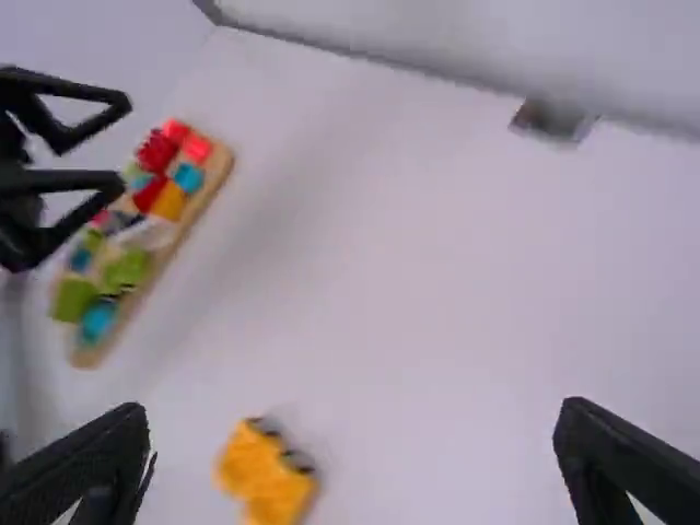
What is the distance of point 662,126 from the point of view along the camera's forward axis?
304 millimetres

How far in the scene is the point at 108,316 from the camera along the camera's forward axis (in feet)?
1.96

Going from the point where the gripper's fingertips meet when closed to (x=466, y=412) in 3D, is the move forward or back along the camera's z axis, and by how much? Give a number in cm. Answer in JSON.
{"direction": "forward", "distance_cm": 20.6}

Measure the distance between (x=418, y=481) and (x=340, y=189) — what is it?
0.952 feet

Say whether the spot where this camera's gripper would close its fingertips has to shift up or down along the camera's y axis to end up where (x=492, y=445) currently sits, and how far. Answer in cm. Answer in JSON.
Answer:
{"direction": "down", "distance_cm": 8.4}

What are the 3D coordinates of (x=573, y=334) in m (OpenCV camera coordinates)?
(0.147, 0.044, 0.282)

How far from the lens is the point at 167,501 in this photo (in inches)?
16.86

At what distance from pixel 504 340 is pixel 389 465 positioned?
12.5cm

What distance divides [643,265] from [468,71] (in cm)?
27.6

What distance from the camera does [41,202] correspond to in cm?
29.5

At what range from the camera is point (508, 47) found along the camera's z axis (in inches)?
14.82

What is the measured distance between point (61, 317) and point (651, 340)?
0.70 m

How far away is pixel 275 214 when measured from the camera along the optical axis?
50.8 cm

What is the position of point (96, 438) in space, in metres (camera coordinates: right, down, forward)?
(-0.046, 0.031, 0.077)

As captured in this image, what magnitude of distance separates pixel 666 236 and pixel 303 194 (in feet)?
1.13

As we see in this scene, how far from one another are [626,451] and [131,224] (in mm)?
655

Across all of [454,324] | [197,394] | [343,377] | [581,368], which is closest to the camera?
[581,368]

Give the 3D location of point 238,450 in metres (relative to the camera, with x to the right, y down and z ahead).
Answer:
(-0.098, 0.159, 0.372)

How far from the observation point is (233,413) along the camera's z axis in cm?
42.3

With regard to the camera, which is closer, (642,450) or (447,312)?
(642,450)

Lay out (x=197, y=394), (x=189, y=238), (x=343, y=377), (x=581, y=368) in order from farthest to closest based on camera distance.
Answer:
(x=189, y=238) → (x=197, y=394) → (x=343, y=377) → (x=581, y=368)

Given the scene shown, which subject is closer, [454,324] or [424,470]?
[424,470]

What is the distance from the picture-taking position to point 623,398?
25.3 cm

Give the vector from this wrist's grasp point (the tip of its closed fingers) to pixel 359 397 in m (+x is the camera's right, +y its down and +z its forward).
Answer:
(0.006, 0.072, 0.258)

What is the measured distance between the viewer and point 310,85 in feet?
1.88

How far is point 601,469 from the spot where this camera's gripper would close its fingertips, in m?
0.05
